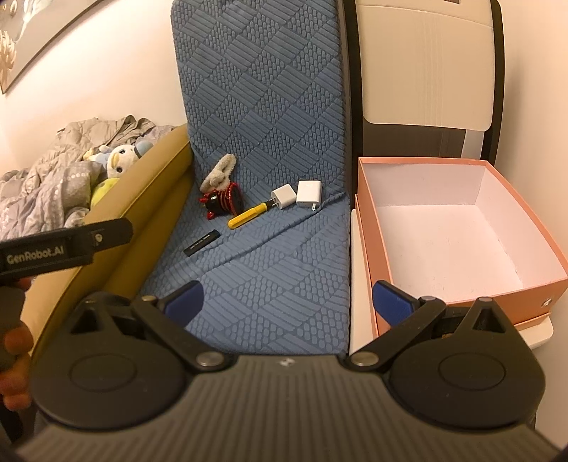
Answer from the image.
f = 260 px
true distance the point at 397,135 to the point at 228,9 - 0.78 m
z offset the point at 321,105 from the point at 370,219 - 0.10 m
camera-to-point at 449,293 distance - 0.35 m
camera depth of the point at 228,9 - 0.39 m
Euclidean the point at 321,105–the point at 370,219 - 0.26 m
